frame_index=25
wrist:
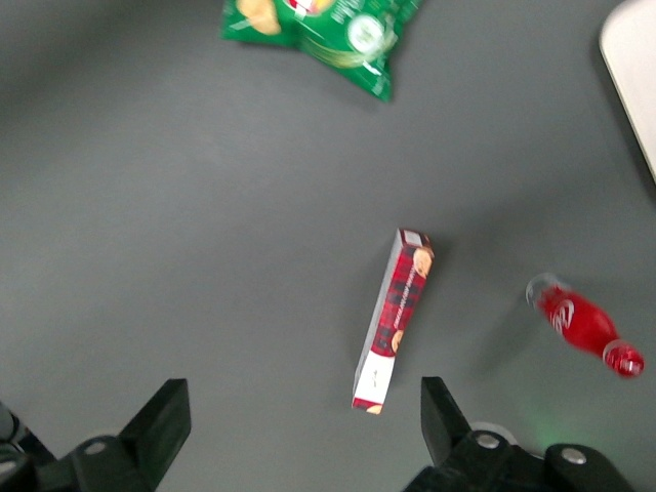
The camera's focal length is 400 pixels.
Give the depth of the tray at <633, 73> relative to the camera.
46.5 centimeters from the camera.

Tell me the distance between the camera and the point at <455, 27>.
It's about 47.1 centimeters away.

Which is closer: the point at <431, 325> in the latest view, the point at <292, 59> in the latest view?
Closer: the point at <292, 59> in the latest view

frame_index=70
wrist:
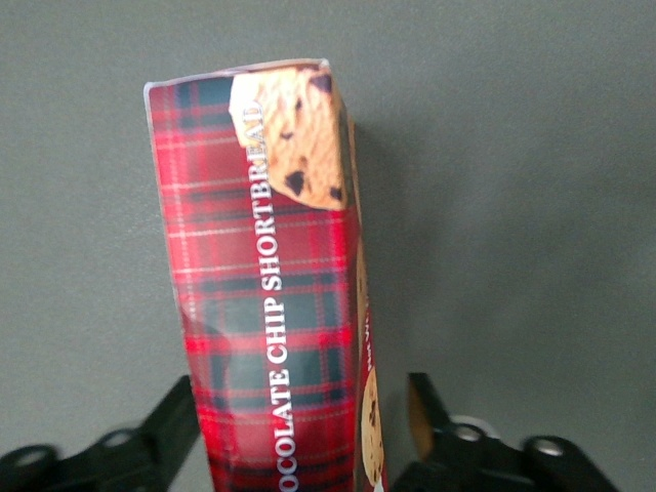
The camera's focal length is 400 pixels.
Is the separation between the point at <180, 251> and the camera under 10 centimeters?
yes

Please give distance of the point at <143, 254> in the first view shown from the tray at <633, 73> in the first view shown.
approx 67.6 centimeters

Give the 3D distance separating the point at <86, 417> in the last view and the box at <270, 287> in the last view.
My estimate is 16.3 centimeters.

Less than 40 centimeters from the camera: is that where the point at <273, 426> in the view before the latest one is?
no

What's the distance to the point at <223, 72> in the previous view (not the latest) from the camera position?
It's roughly 50.6 centimeters from the lens.

